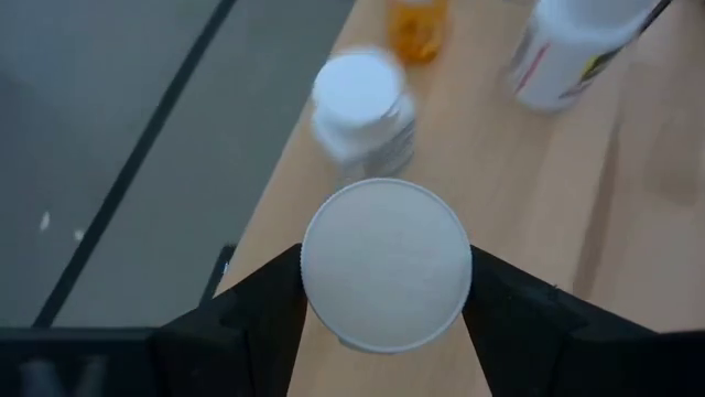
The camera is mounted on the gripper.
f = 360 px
> If the photo were flipped upside down, which of the white round cap at (388, 257) or the bottle at (578, 32) would end up nearer the bottom edge?
the bottle
> If a sonar at the camera pinged, whose echo would come back last, the white round cap at (388, 257) or the bottle at (578, 32)?
the bottle
> If the bottle at (578, 32) were mistakenly moved to exactly where the white round cap at (388, 257) is, would it shift to the right or left?
left
> A robot reported the bottle at (578, 32) as the more distant object compared with the white round cap at (388, 257). Was that report accurate?
yes
